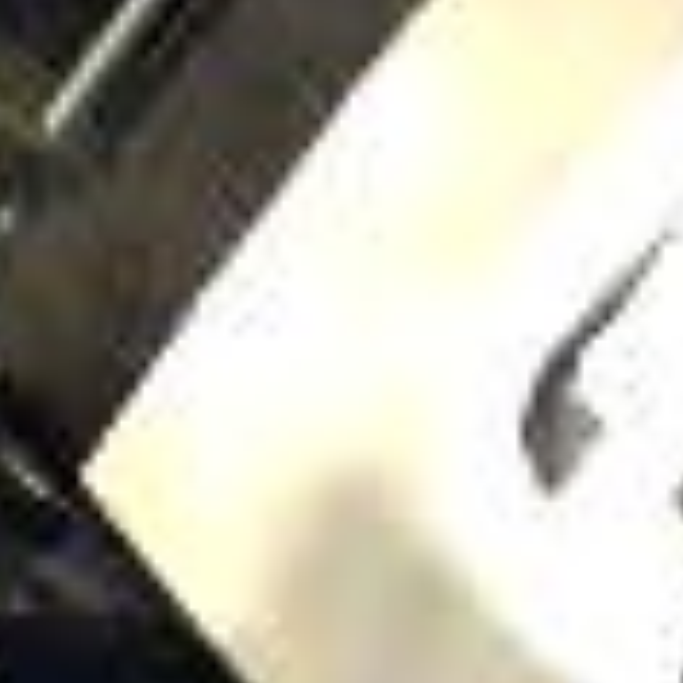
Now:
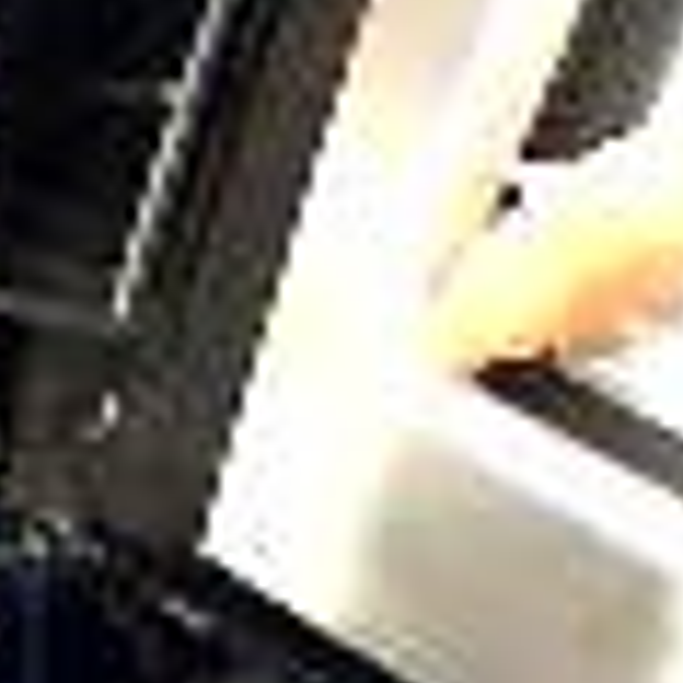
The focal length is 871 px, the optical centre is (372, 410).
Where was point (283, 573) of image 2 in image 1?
[170, 551]
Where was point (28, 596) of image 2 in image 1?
out of view
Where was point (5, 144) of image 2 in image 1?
out of view
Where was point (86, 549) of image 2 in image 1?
out of view
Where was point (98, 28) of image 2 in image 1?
out of view
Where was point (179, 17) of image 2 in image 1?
out of view
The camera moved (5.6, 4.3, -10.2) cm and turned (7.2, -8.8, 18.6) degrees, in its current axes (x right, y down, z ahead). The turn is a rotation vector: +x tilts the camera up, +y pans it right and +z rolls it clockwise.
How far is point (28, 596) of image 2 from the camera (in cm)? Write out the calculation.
Same point in image 1: out of view, so can't triangulate
Estimated depth ~ 134.5 cm
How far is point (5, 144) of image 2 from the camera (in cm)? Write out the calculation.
Same point in image 1: out of view, so can't triangulate
Estimated depth ~ 234.6 cm
